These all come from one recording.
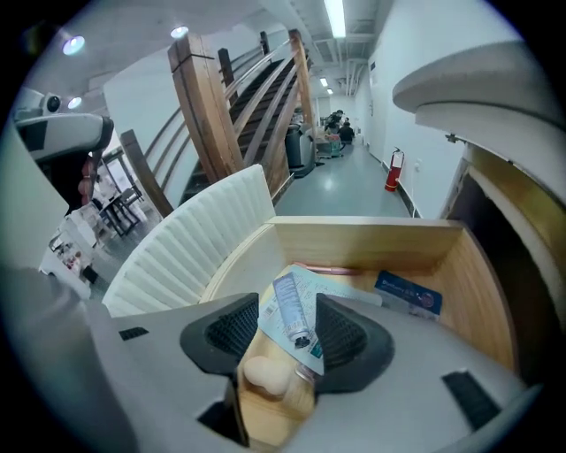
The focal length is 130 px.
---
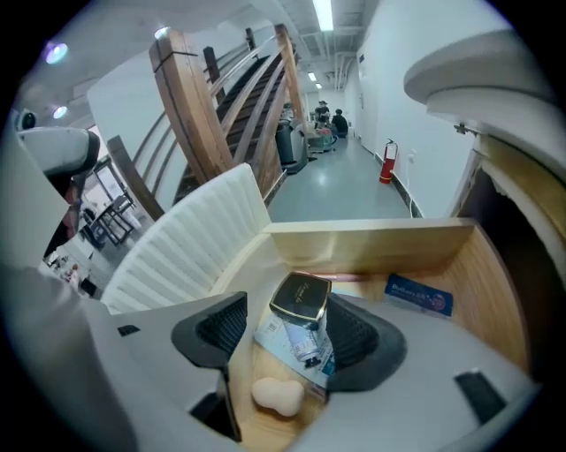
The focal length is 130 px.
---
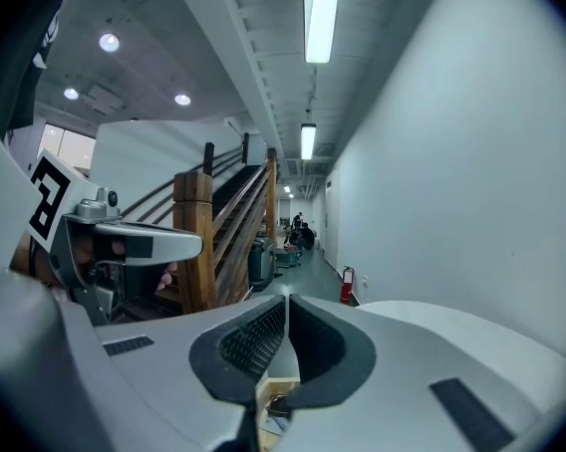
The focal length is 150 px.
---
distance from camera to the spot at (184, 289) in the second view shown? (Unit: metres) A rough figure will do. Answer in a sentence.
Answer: The spot at (184, 289) in the second view shown lies at roughly 0.1 m from the camera.
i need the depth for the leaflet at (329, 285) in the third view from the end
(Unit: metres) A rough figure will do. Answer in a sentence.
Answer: The z-distance from the camera to the leaflet at (329, 285) in the third view from the end is 0.2 m.
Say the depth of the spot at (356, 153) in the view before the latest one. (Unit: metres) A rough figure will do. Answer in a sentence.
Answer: The spot at (356, 153) in the view before the latest one lies at roughly 2.3 m from the camera.
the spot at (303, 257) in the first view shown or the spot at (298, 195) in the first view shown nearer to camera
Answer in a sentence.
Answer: When the spot at (303, 257) in the first view shown and the spot at (298, 195) in the first view shown are compared by distance to the camera, the closer is the spot at (303, 257) in the first view shown.
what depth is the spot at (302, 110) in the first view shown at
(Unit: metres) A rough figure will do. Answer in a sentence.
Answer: Judging by eye, the spot at (302, 110) in the first view shown is 1.8 m from the camera.
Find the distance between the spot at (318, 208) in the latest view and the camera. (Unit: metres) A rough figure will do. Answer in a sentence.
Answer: The distance between the lens and the spot at (318, 208) in the latest view is 4.8 m.
